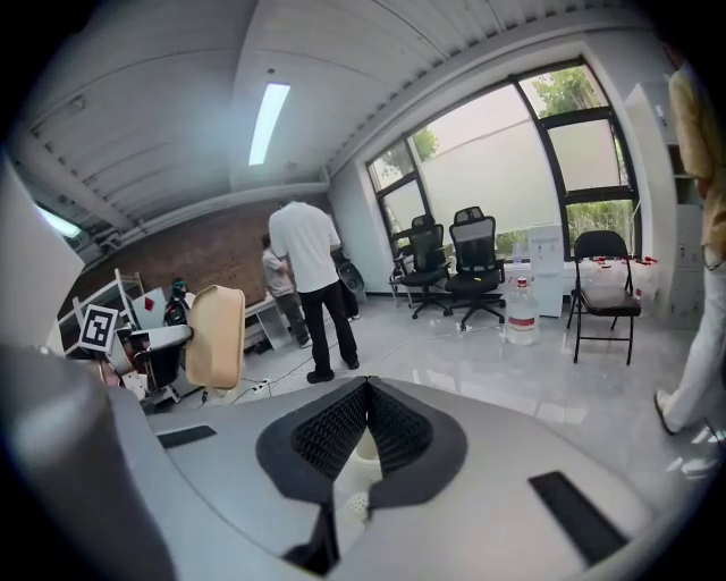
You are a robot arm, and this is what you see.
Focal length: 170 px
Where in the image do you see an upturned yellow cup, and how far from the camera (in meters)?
I can't answer that: there isn't an upturned yellow cup in the photo.

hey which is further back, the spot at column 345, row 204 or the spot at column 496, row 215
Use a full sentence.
Measured from the camera, the farther of the spot at column 345, row 204 and the spot at column 496, row 215 is the spot at column 345, row 204.

